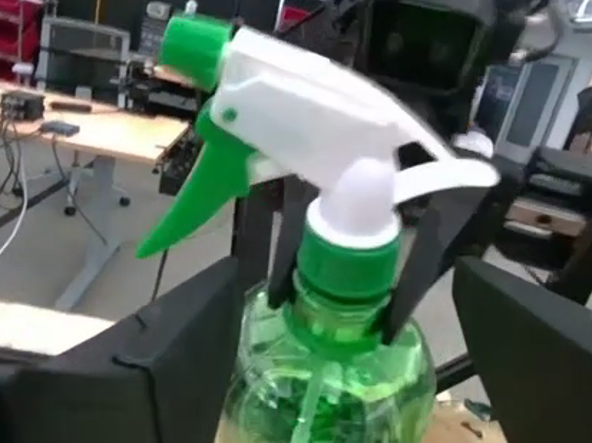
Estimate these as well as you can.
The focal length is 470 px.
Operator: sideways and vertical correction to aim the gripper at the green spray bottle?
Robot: 0.2in left, then 2.0in down
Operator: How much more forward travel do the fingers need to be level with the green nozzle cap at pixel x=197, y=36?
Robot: 0.7in
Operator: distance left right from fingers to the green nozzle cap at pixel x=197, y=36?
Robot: 1.4in left
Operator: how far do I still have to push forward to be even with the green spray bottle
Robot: 0.7in
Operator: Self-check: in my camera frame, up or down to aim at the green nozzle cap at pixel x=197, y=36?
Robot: up
